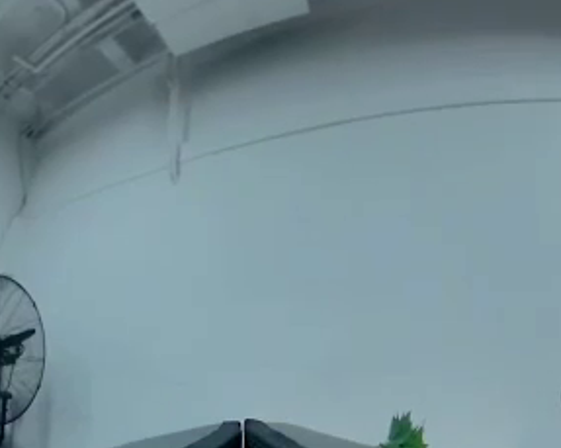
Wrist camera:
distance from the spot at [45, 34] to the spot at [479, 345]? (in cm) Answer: Best guess: 303.9cm.
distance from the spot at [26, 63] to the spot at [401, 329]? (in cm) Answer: Best guess: 277.0cm.
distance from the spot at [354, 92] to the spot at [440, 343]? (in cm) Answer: Best guess: 117.0cm.
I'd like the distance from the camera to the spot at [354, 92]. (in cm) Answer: Looks like 144.2cm.
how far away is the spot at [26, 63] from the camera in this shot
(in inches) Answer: It's roughly 62.4in from the lens.
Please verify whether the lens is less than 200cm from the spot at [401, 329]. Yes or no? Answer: Yes.
